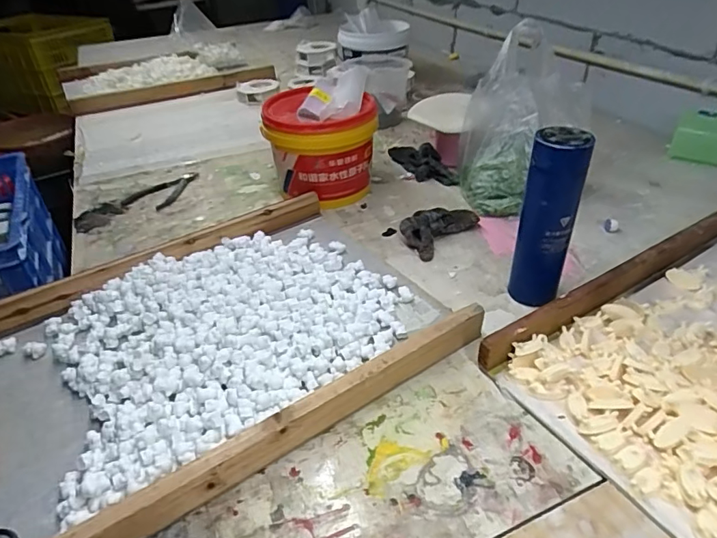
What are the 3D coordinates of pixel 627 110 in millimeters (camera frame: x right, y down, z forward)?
(629, -369, 1147)

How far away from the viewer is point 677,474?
440 mm

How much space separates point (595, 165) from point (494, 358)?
0.593m

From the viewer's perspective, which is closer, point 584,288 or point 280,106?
point 584,288

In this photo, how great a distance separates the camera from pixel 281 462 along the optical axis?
486 mm

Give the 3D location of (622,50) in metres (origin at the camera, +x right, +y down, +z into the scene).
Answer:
(0.631, -0.523, 1.175)

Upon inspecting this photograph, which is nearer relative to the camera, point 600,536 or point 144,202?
point 600,536

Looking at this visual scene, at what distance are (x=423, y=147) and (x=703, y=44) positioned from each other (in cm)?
65.1

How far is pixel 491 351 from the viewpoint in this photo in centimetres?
54.8

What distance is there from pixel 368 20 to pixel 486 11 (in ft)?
1.289

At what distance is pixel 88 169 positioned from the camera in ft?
3.323

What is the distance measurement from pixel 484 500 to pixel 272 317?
0.310m

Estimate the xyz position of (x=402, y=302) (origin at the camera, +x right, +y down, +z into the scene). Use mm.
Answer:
(59, 44, 659)

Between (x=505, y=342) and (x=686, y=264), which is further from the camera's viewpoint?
(x=686, y=264)

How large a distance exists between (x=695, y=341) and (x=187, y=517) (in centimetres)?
57.0

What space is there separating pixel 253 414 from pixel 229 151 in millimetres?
730

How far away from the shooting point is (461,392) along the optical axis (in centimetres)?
54.9

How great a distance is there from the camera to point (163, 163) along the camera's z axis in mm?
1028

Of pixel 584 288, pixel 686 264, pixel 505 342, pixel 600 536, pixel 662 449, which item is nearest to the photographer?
pixel 600 536

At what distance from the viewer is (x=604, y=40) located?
1.196 metres

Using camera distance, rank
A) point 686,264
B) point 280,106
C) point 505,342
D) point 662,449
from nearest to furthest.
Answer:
point 662,449
point 505,342
point 686,264
point 280,106

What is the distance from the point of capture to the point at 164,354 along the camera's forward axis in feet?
1.843

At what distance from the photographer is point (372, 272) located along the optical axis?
697 millimetres
